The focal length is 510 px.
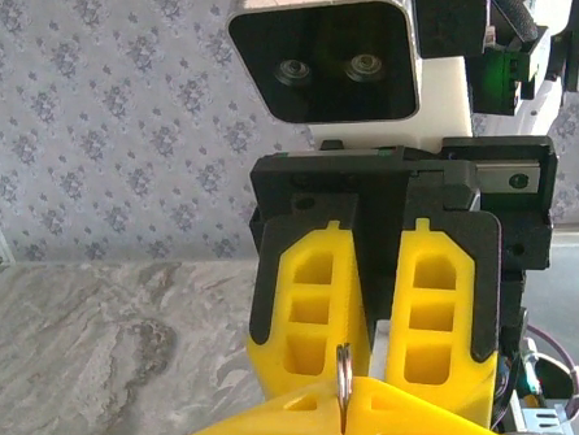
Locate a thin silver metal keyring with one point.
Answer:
[342,369]

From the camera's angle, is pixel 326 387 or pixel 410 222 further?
pixel 410 222

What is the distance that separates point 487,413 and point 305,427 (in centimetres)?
6.3

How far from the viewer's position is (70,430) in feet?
1.725

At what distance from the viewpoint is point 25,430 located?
535mm

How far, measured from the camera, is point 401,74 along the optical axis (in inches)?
4.76

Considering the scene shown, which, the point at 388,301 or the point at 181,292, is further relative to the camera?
the point at 181,292

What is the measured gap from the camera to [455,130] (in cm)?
15.9

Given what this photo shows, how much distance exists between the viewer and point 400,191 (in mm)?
151

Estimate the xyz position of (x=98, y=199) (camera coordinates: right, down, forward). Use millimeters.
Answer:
(-310, -29, 856)

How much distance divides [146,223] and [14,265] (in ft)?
0.687

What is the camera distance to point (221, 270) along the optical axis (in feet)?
2.449

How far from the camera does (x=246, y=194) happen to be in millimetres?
804

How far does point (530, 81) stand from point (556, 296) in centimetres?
43.0

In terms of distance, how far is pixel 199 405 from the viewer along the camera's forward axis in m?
0.529

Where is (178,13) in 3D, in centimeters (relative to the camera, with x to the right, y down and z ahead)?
(-14.6, -27.1, 68.9)

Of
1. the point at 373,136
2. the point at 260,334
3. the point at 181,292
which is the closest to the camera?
the point at 260,334

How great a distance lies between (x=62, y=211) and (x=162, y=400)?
46.1 cm
